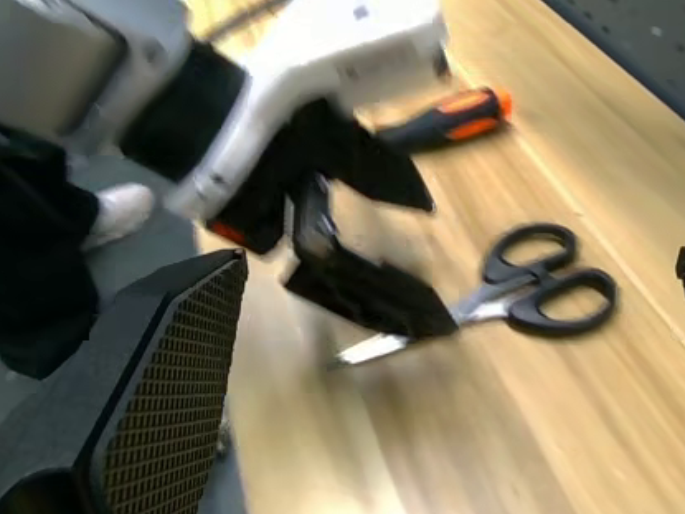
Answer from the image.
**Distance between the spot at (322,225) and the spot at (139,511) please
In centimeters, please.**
15.6 centimeters

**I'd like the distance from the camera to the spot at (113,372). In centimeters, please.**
7.0 centimeters

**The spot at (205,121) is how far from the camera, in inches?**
8.4 inches

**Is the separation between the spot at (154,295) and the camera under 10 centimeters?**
yes

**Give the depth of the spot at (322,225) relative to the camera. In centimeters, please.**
22.1 centimeters

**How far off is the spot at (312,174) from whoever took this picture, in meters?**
0.232 meters

